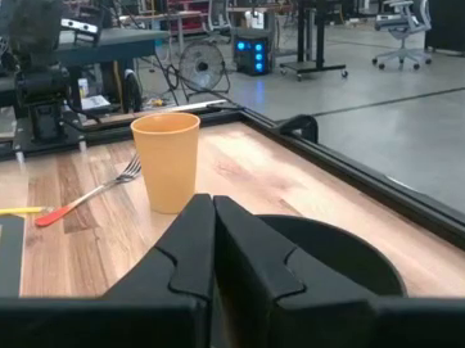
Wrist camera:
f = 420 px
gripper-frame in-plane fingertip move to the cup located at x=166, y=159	2.0 cm to the left and 12.9 cm down
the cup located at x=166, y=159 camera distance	47.5 cm
